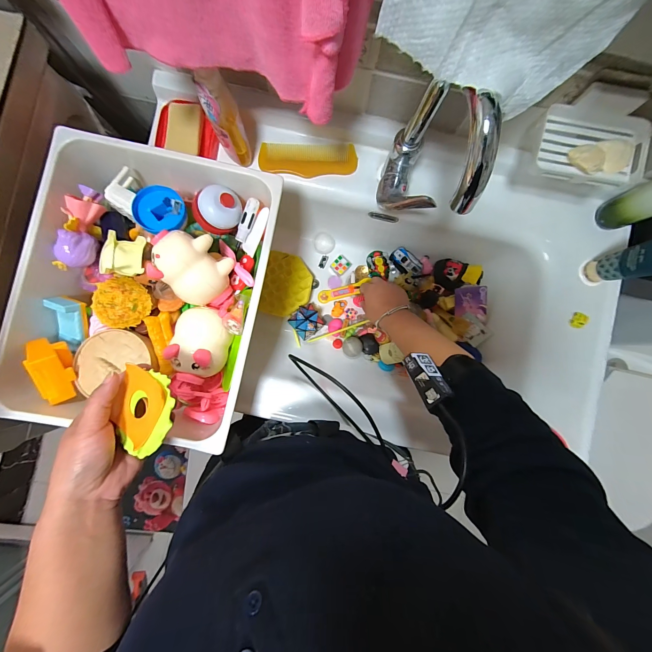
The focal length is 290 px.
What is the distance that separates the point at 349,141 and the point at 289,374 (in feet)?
1.306

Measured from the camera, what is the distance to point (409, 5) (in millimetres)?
200

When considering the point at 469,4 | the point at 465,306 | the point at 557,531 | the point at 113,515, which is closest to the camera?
the point at 469,4

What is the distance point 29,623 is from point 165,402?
0.604ft

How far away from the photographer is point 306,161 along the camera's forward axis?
1.619 ft

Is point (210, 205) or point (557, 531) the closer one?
point (557, 531)

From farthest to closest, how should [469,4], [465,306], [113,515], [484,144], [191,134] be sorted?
[465,306] → [191,134] → [113,515] → [484,144] → [469,4]

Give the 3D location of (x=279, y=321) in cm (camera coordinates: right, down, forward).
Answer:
(-9.1, -0.9, 57.0)

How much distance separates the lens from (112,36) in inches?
10.71

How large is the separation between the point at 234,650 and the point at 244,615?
1.3 centimetres

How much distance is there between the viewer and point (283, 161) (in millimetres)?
490

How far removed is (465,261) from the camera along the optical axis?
1.876 ft

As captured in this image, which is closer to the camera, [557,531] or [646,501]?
[557,531]

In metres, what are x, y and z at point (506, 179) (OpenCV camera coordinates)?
(0.293, -0.237, 0.471)

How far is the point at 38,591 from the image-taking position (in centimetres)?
23.1

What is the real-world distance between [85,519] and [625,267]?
0.698m

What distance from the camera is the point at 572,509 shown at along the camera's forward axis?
21.3cm

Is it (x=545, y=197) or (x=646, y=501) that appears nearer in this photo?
(x=545, y=197)

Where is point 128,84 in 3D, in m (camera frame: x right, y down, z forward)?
(-0.350, -0.427, 0.514)

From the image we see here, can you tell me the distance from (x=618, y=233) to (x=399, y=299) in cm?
37.5

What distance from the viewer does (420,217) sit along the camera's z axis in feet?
1.642

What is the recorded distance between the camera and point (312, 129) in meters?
0.474

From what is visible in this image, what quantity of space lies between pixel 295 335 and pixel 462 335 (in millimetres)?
331
